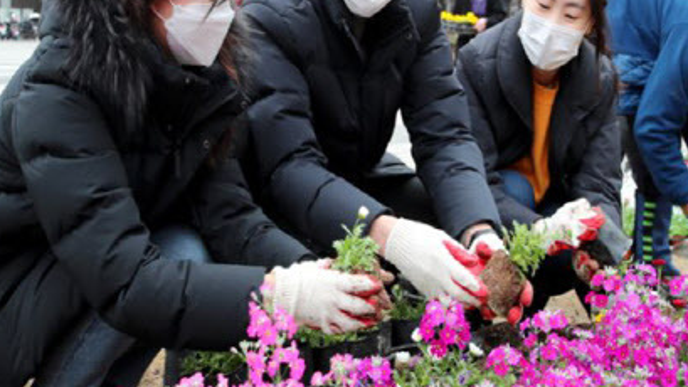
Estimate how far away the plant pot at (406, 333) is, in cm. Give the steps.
Opposite edges: (405, 320), (405, 348)
True size ≈ 7.5 cm
Size in pixels = 348 - 320 = 28 px
Focal length ≈ 940 px
Distance from the camera = focal length · true size / size in pixels = 940 · 7.5 / 28 = 251.8 cm
